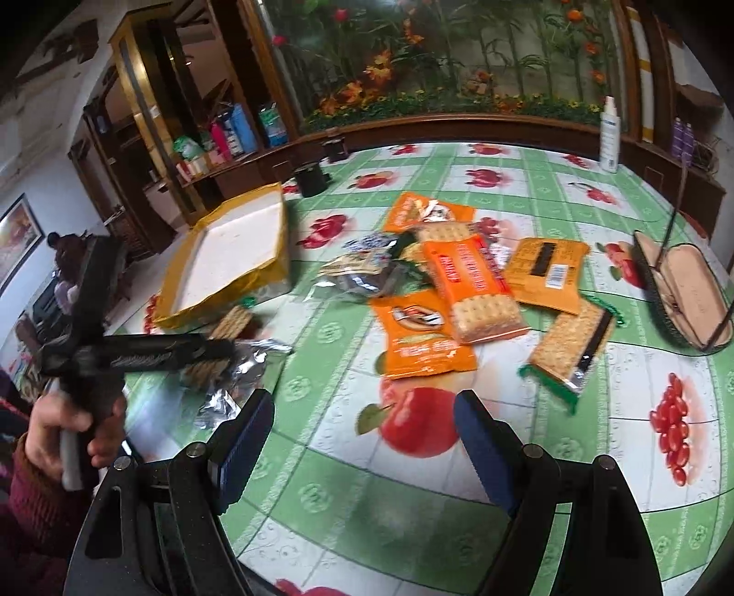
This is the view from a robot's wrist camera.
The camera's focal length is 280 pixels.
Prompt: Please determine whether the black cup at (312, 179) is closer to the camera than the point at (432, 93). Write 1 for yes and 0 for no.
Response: 1

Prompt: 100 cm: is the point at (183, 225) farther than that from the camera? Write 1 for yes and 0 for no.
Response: 1

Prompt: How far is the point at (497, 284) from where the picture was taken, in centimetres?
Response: about 19.8 cm

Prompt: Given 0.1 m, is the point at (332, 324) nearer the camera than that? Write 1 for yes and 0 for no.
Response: 0

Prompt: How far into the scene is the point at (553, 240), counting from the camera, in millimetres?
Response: about 221 mm

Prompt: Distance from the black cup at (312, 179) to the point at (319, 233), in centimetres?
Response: about 17.3 cm

